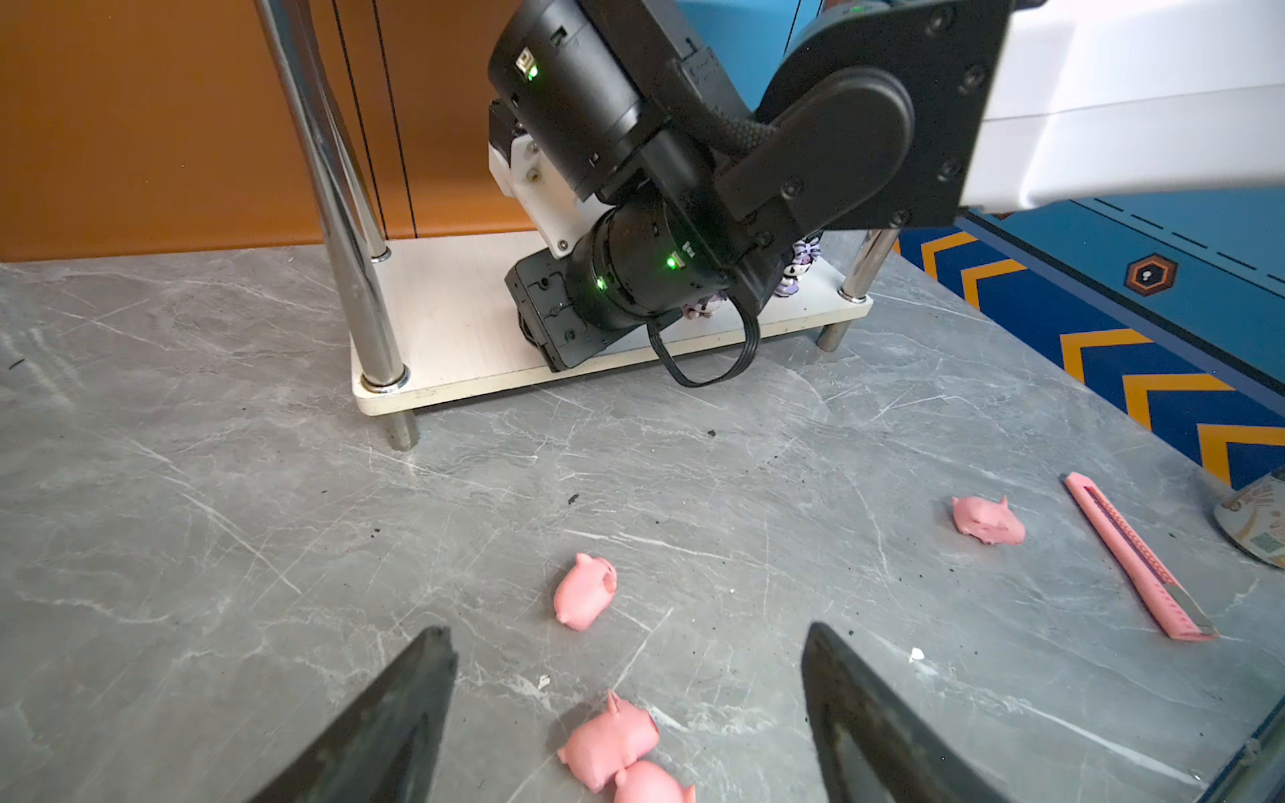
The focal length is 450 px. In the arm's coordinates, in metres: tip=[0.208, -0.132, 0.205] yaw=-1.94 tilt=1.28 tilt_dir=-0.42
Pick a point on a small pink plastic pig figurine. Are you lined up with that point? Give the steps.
Small pink plastic pig figurine: pixel (618, 737)
Spot straight below the gripper: (561, 797)
Gap right in the picture ≈ 0.024 m
Gap up in the picture ≈ 0.018 m
Picture right, in the arm's axes = (cos(yaw), sin(yaw)) = (cos(-1.94), sin(-1.94)) = (-0.361, -0.933)
Picture up, in the arm's axes = (-sin(yaw), cos(yaw)) = (0.933, -0.361)
Move = gap right * picture right + gap up * picture up = 0.024 * (-0.361, -0.933) + 0.018 * (0.933, -0.361) = (0.008, -0.029) m
Target = tip + move = (0.208, -0.132) + (0.008, -0.029) = (0.216, -0.161) m
Distance to move = sqrt(0.008^2 + (-0.029)^2) = 0.030 m
Lined up (within 0.02 m)? 0.030 >= 0.02, so no
